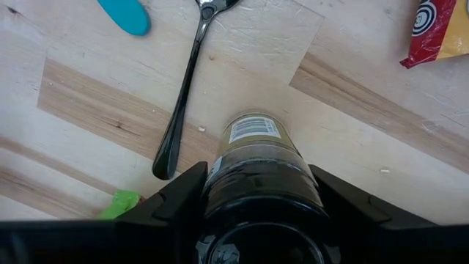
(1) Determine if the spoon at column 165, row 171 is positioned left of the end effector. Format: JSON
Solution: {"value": true}
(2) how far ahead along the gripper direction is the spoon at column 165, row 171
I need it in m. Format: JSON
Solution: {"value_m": 0.058}
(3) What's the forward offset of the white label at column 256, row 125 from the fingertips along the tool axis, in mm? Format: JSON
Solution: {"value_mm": 18}
